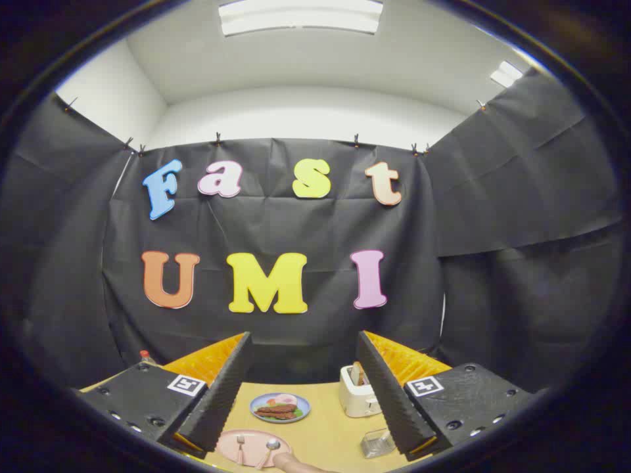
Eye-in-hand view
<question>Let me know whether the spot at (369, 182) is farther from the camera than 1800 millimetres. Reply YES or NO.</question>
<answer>NO</answer>
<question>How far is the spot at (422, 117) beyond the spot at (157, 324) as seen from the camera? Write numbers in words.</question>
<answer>one thousand four hundred twenty millimetres</answer>
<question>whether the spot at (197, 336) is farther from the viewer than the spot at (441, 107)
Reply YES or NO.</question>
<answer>NO</answer>
